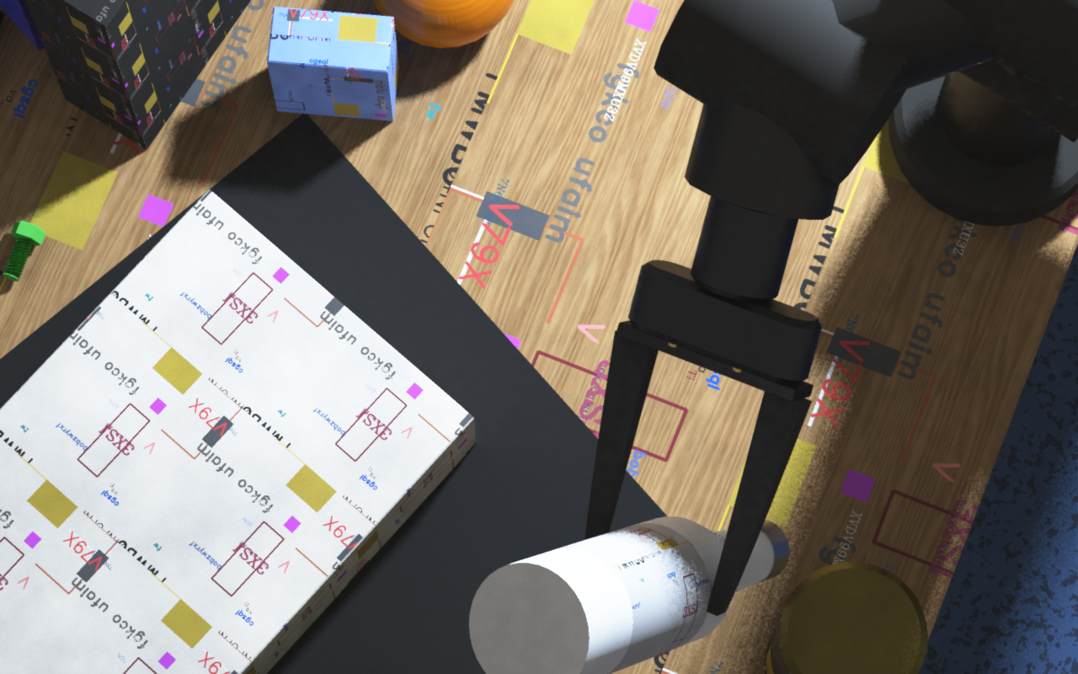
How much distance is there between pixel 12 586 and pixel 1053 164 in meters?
0.595

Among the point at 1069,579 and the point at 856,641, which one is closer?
the point at 856,641

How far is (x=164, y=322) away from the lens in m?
1.750

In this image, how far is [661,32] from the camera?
1.858m

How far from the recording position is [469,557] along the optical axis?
1781mm

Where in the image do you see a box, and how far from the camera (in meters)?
(333,63), 1.765 meters

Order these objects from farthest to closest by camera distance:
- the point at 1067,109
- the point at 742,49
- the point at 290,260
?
the point at 290,260
the point at 1067,109
the point at 742,49

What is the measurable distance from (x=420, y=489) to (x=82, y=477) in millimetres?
175

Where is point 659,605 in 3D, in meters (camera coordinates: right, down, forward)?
(0.053, 0.119, 1.492)

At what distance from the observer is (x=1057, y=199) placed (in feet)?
5.927

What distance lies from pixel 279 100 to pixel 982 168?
0.382 metres

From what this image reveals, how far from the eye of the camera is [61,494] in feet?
5.662

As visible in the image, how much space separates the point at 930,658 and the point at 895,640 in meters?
0.733

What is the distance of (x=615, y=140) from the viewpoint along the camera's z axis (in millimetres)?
1842

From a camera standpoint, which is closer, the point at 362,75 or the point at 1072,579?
the point at 362,75

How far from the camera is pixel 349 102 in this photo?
1818mm

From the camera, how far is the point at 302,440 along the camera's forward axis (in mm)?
1734

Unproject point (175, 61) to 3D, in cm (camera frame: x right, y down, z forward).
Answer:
(-19.4, -14.7, 179.3)
